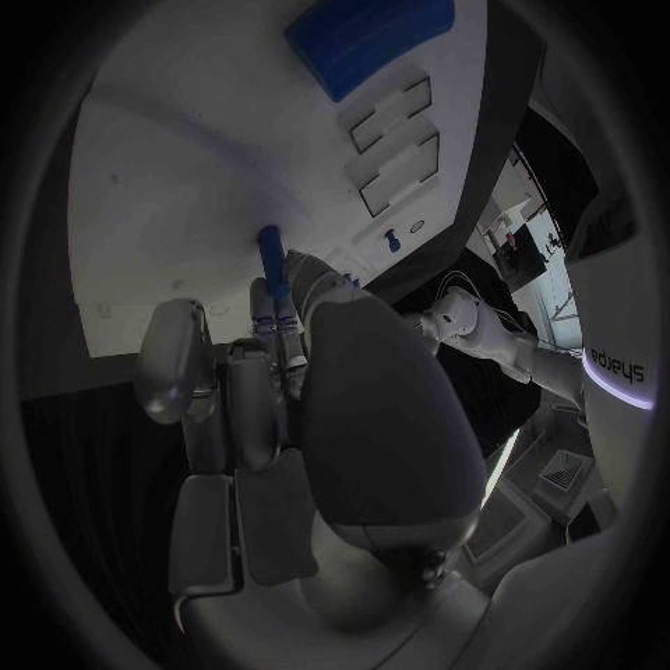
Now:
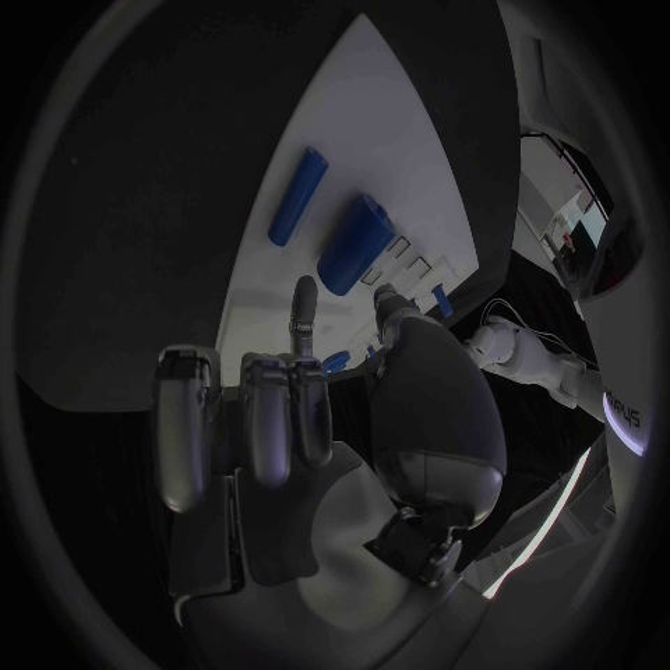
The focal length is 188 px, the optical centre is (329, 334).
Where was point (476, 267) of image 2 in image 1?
[449, 223]
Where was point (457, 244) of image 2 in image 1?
[453, 170]
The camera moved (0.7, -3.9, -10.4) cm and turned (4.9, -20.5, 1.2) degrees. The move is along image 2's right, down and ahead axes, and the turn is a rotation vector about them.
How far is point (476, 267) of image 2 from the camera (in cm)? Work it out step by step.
Match in image 1: (449, 223)
Lens distortion: too large to triangulate
Depth by eye ≈ 29.5 cm
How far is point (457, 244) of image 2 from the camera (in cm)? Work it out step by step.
Match in image 1: (453, 170)
Lens distortion: too large to triangulate
Depth by eye ≈ 20.7 cm
